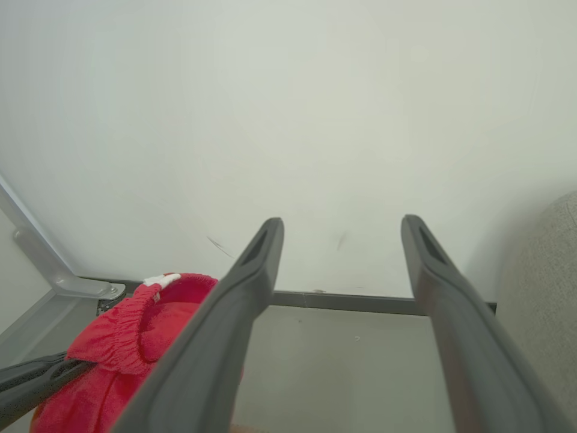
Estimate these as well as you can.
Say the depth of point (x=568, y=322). 8.2 inches
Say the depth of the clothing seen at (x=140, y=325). 8.6 inches
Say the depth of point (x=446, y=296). 2.7 inches
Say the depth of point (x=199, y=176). 20.5 inches
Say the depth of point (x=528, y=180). 13.2 inches
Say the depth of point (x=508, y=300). 12.9 inches
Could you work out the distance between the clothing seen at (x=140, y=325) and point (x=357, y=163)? 12.4 inches
